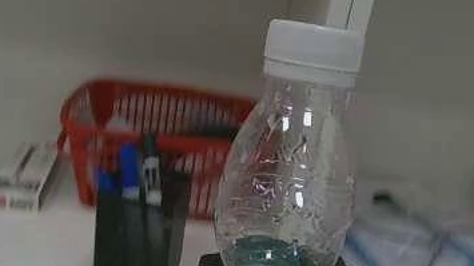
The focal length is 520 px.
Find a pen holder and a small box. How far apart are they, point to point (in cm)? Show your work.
Pen holder: at (138, 235), depth ≈ 47.3 cm
Small box: at (19, 187), depth ≈ 60.1 cm
Gap in the image plane ≈ 16.7 cm
Depth gap = 60.1 − 47.3 = 12.8 cm
Straight-line distance = √(gap in the image plane² + depth gap²) = √(16.7² + 12.8²) = 21.0 cm
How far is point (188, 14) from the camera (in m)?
0.693
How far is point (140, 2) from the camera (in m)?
0.683
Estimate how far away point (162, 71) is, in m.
0.724
